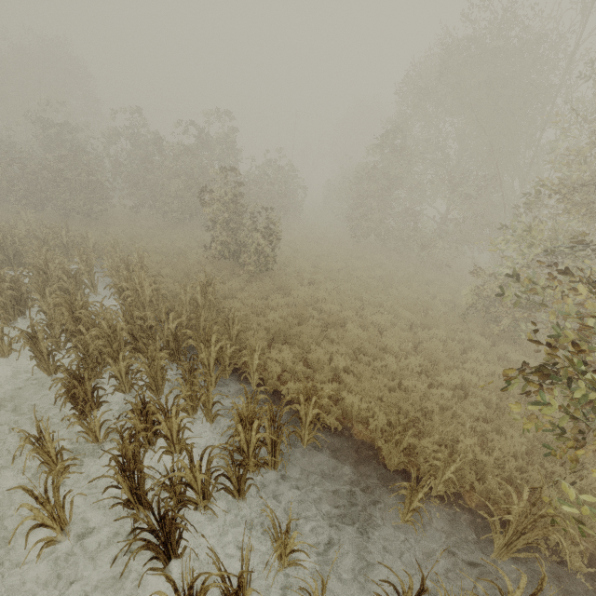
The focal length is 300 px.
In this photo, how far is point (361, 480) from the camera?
5.56 m

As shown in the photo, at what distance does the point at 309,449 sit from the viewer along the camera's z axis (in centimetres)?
605

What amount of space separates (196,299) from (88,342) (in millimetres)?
3529

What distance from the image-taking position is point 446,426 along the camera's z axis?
6.48 meters

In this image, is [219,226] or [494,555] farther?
[219,226]

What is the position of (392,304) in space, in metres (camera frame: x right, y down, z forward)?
(3.61, 0.27, 11.38)

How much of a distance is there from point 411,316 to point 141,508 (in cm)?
970

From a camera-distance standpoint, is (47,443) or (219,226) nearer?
(47,443)

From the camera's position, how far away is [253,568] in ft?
14.3

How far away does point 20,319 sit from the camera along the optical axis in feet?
30.8

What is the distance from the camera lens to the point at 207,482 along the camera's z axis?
4691 mm

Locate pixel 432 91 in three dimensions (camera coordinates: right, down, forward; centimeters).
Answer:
(720, -1104, 1595)

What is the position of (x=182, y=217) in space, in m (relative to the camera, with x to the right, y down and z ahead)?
(-7.75, -5.39, 19.92)

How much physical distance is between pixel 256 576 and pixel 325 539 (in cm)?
113

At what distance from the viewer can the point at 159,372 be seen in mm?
6609

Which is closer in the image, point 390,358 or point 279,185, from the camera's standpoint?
point 390,358

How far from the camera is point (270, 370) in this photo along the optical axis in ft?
24.3

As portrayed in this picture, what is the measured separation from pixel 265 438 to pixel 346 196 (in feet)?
78.2

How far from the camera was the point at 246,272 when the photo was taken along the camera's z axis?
12945 mm

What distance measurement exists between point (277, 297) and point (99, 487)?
772 cm

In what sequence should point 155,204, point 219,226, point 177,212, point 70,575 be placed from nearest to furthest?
point 70,575, point 219,226, point 177,212, point 155,204

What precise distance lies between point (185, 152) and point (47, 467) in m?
18.4

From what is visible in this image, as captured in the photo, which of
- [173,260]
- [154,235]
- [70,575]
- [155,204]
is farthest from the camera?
[155,204]
